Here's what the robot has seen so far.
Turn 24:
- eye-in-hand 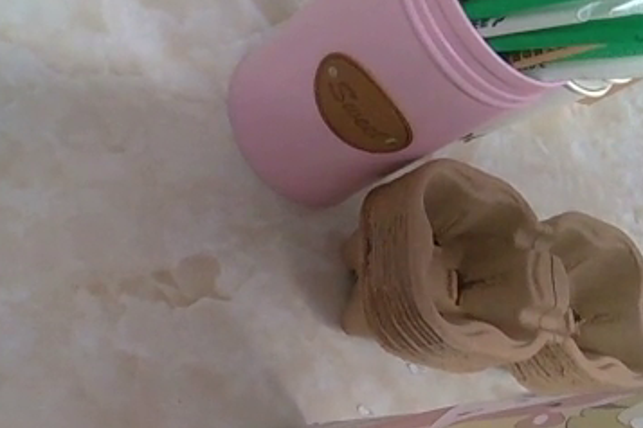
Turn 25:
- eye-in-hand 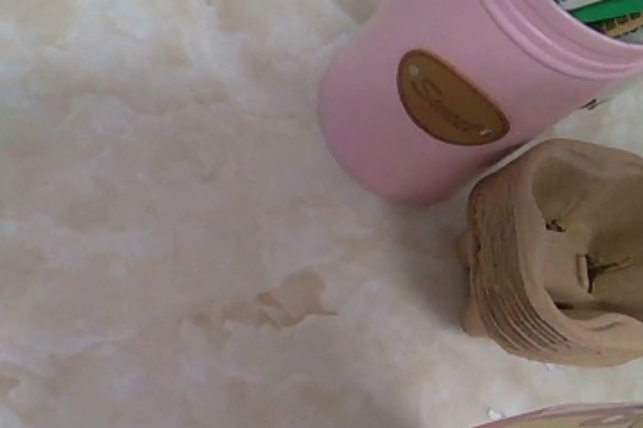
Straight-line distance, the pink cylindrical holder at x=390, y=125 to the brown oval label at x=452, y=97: 42 mm.
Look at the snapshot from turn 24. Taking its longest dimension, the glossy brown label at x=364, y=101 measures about 56 mm.
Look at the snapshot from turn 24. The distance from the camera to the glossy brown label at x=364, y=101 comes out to 331 mm.
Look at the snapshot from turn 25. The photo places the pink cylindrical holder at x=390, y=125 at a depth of 349 mm.
